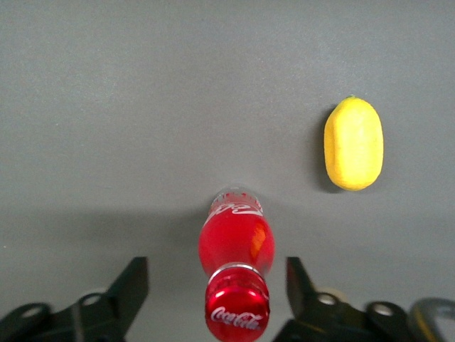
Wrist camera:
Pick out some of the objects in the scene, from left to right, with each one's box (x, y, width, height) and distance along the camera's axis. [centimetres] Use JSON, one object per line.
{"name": "red coca-cola bottle", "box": [199, 187, 75, 155], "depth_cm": 17.1}
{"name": "yellow lemon", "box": [324, 96, 59, 95], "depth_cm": 25.0}

